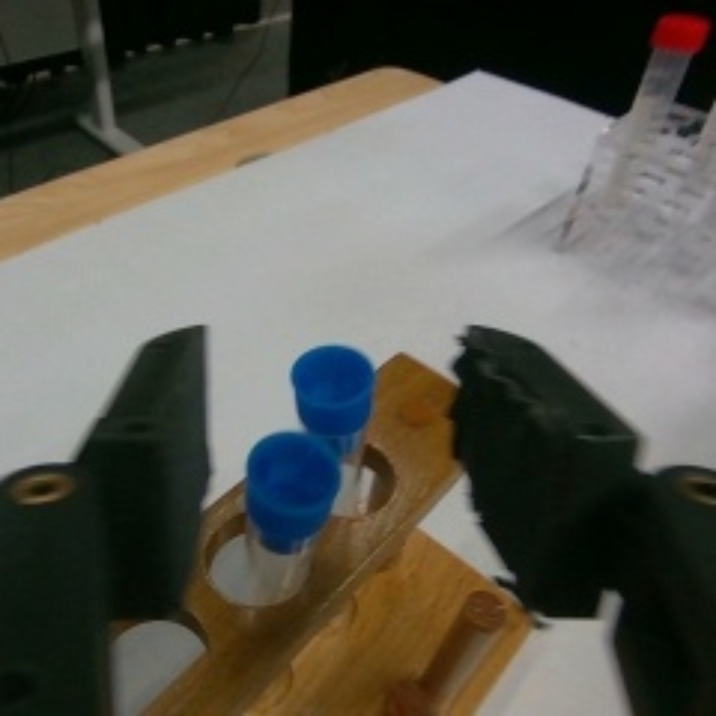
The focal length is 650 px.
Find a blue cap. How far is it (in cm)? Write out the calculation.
Pixel: (293, 469)
Edge pixels: (246, 492), (338, 492)
Span in the image = 338 - 246 = 92 px
Physical span ≈ 1.4 cm
Depth = focal length · physical span / span in the image = 650 · 1.4 / 92 = 9.9 cm
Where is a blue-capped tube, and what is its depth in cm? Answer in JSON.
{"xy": [332, 374], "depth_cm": 12.7}
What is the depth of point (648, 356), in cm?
31.6
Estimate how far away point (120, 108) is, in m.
1.96
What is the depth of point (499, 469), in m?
0.09
